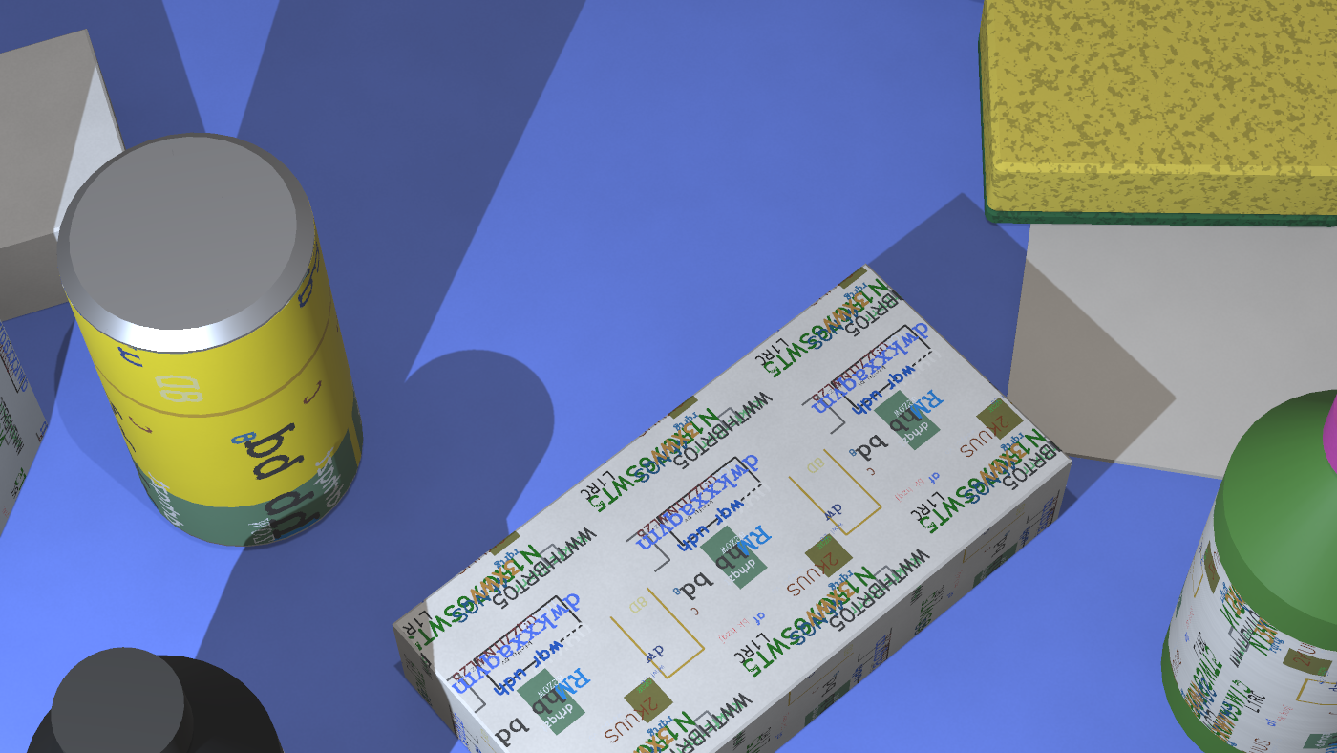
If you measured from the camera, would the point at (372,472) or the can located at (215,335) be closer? can located at (215,335)
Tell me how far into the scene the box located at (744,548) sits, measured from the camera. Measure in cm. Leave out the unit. 74.7
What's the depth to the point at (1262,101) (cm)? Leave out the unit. 82.2
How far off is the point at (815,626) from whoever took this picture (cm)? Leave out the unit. 73.6
